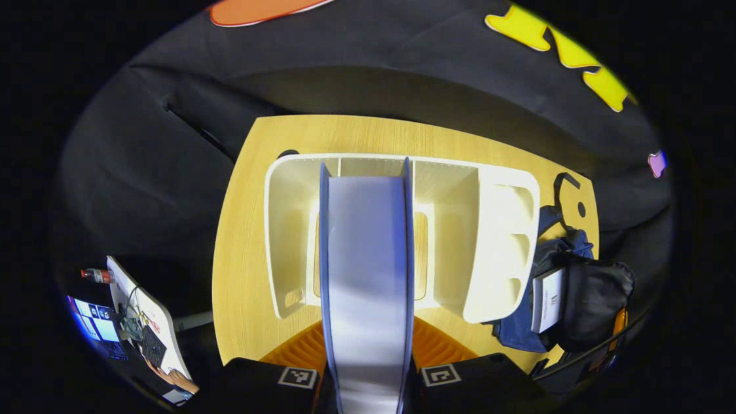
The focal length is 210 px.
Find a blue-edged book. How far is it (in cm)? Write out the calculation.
Location: (367, 284)
Edges: (320, 295), (413, 293)
Span in the image = √((413 - 320)² + (295 - 293)²) = 93 px
True span ≈ 4.4 cm
Depth = focal length · true span / span in the image = 210 · 4.4 / 93 = 9.9 cm
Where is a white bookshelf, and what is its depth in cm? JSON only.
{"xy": [505, 251], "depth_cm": 22.3}
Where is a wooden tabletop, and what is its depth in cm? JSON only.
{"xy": [236, 264], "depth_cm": 36.2}
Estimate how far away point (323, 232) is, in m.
0.096
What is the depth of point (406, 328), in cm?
9.1
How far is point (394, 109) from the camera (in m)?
0.373
